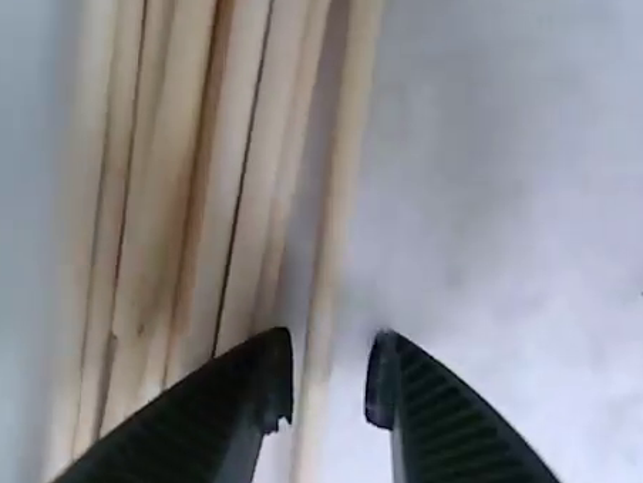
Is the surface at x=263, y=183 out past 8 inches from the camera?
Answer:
No.
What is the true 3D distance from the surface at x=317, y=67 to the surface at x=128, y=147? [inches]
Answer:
Around 1.5 inches, point to point.
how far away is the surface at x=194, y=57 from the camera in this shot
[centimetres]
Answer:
Roughly 11.1 centimetres from the viewpoint.
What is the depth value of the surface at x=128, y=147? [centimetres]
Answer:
About 11.7 centimetres.
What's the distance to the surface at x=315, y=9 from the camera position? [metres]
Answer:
Close to 0.110 metres.
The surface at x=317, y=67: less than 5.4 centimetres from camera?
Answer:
No.
